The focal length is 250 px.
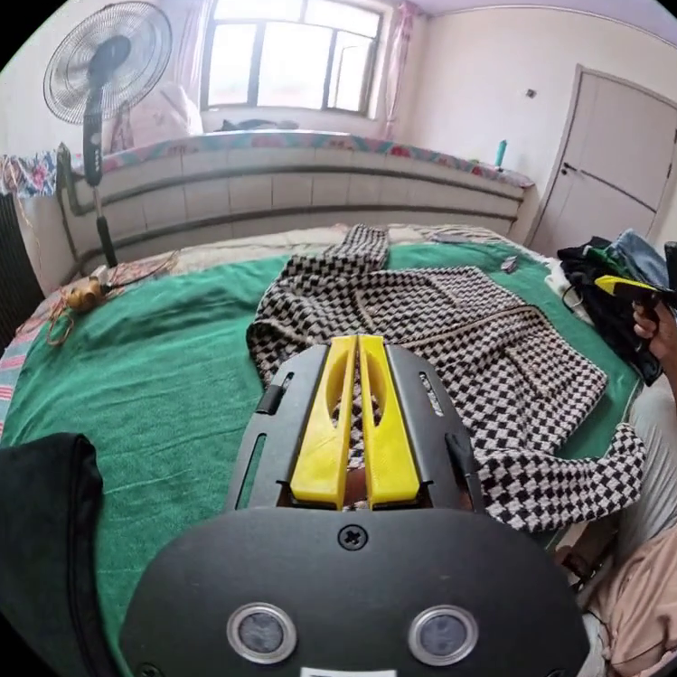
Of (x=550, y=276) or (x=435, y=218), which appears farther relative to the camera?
(x=435, y=218)

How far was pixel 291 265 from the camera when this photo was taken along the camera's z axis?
1.625 ft

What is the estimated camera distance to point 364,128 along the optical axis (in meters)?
2.627

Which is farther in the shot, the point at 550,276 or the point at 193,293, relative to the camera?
the point at 550,276

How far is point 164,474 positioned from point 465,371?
0.447 meters

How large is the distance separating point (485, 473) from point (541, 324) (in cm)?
45.8

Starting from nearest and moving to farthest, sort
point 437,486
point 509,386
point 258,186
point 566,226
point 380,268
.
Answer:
point 437,486
point 509,386
point 380,268
point 258,186
point 566,226

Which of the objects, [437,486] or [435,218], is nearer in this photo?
[437,486]

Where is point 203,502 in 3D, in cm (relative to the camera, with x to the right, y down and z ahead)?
(-15.1, 17.5, 22.2)

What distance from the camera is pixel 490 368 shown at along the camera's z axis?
1.258 ft

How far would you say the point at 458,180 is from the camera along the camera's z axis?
5.092 ft

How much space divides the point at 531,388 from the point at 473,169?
1.941 meters

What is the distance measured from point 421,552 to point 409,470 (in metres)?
0.027

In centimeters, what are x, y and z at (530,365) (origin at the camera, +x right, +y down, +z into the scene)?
(36.2, 5.1, 39.3)

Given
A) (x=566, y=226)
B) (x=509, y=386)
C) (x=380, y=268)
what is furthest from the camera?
(x=566, y=226)

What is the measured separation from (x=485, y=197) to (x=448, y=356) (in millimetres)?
2133

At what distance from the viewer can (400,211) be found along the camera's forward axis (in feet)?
5.129

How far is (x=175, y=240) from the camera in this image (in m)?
1.132

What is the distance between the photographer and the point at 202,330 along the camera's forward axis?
0.430 metres

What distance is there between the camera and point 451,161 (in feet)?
4.683

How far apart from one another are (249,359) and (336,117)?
3403 millimetres

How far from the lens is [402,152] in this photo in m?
1.282

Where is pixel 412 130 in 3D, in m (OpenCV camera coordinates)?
(0.957, -2.911, 2.745)
